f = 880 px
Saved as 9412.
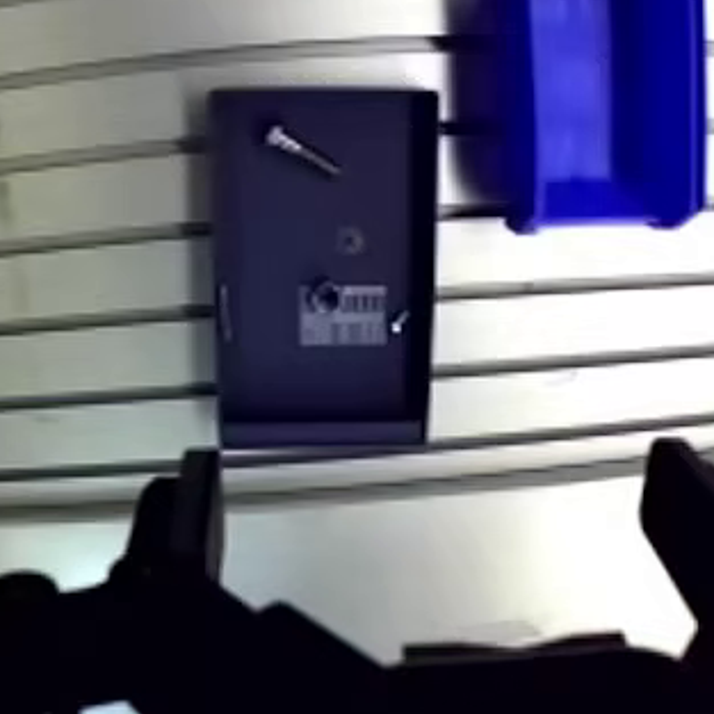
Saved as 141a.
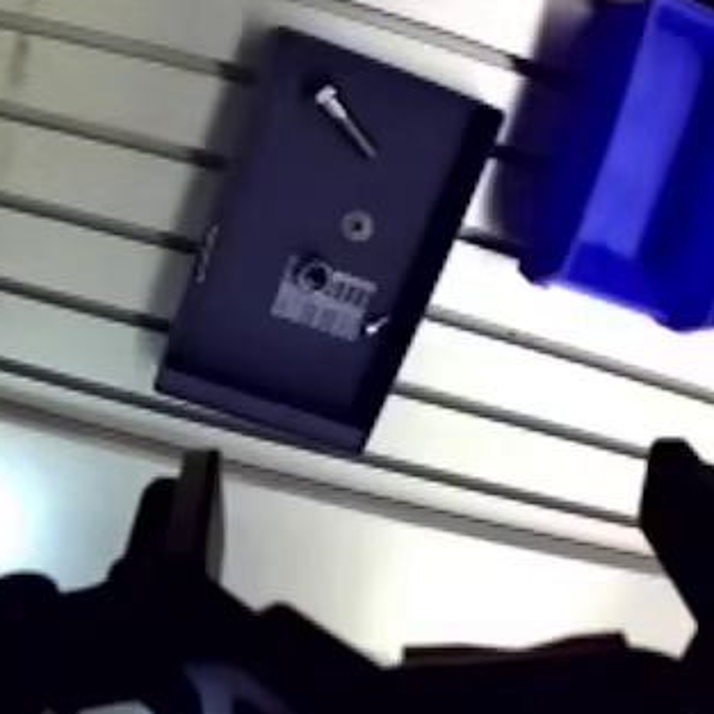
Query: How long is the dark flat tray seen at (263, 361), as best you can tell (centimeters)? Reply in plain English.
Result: It's about 20.9cm long.
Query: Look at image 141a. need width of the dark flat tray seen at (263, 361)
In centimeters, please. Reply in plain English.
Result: Around 12.5cm, I'd say.
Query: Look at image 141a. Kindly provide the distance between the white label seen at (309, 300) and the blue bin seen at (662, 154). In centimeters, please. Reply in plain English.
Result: 22.4cm
